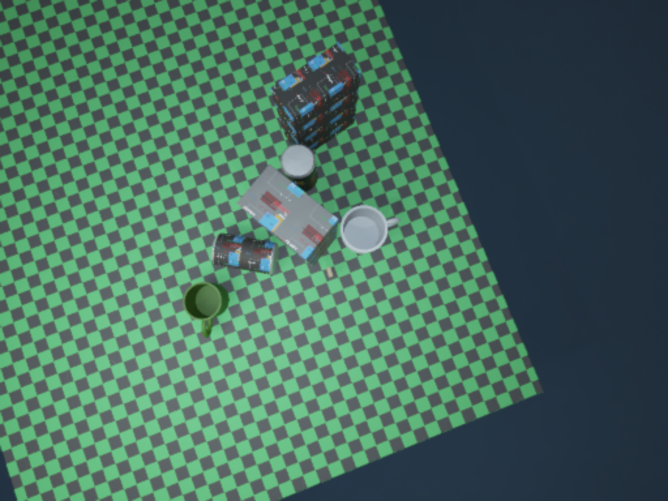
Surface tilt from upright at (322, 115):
0 deg
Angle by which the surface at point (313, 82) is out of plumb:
90 deg
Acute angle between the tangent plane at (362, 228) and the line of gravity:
90 deg
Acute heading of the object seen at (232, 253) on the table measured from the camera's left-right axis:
10 deg
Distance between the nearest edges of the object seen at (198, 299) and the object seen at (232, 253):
37 millimetres
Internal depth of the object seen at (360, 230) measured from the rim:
76 millimetres
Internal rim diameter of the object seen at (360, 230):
81 millimetres
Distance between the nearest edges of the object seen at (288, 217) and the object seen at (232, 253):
8 millimetres
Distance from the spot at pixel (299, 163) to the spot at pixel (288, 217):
170 millimetres
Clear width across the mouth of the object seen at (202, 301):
67 millimetres
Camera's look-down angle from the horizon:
85 deg
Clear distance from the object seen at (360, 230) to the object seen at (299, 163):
96 millimetres
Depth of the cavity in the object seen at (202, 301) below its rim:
62 millimetres
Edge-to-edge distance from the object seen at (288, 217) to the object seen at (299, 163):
21 millimetres
